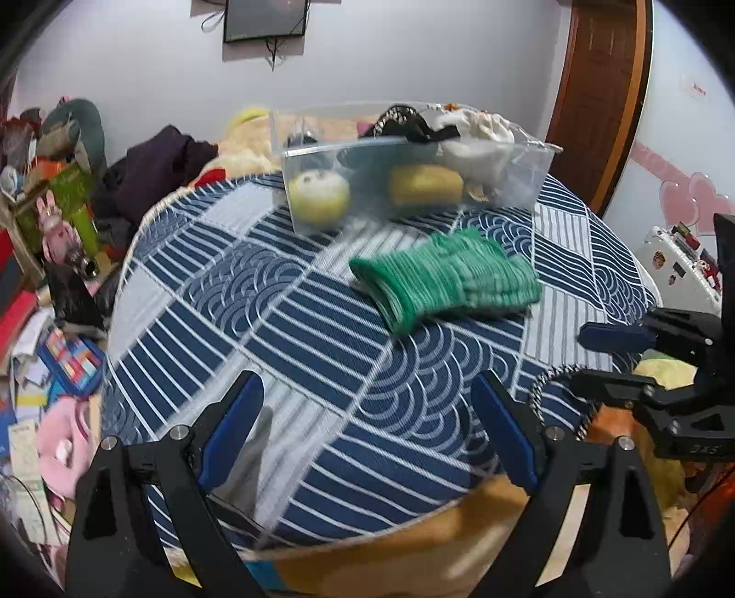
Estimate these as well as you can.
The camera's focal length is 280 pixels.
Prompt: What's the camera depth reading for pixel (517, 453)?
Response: 6.7 cm.

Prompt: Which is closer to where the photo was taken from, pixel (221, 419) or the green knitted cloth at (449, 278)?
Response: Pixel (221, 419).

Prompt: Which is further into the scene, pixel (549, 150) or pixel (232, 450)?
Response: Pixel (549, 150).

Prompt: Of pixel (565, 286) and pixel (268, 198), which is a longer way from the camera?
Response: Pixel (268, 198).

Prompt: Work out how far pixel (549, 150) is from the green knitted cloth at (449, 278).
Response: 19.4 cm.

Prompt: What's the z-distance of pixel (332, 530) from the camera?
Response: 8.8 cm.

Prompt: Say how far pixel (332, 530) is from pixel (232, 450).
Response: 5.7 cm.

